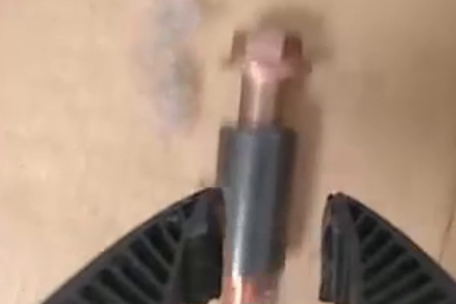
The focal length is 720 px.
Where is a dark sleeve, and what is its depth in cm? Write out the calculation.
Location: (255, 178)
Edge pixels: (256, 128), (256, 274)
Size in pixels = 274 - 128 = 146 px
Actual size ~ 3.4 cm
Distance from the camera = focal length * actual size / size in pixels = 720 * 3.4 / 146 = 16.8 cm
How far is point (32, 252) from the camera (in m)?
0.179
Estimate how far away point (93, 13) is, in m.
0.176
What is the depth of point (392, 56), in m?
0.175
